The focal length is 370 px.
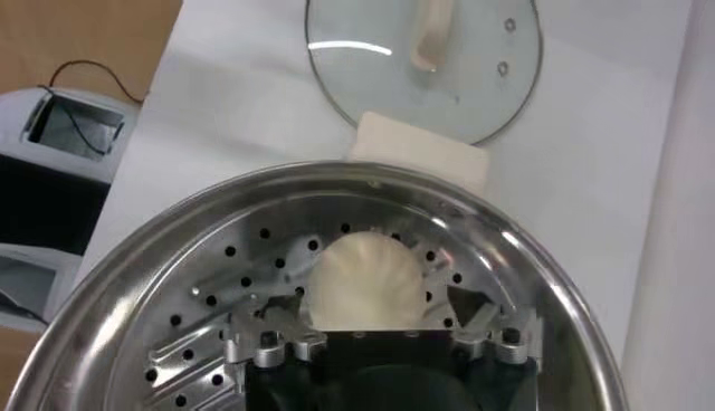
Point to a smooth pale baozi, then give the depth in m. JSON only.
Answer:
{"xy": [365, 285], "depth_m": 0.236}

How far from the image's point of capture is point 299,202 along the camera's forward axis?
252 millimetres

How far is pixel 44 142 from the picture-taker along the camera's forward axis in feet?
2.851

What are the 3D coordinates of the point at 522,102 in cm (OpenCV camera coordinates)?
(18.9, -12.8, 42.7)

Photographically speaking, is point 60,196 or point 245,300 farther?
point 60,196

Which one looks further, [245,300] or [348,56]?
[348,56]

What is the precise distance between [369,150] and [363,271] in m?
0.078

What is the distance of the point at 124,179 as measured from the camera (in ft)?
1.275

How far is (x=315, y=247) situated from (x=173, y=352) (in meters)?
0.120

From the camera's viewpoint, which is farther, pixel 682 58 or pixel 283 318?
pixel 682 58

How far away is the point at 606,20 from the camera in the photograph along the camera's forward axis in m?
0.456

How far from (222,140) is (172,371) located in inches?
9.55

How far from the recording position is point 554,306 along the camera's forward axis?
0.231 metres

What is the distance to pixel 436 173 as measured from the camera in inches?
8.21

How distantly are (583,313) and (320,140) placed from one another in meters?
0.296

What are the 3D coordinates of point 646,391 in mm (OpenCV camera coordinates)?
(310, 194, 395)

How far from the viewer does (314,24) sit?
0.420m

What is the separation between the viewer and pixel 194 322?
25.2cm
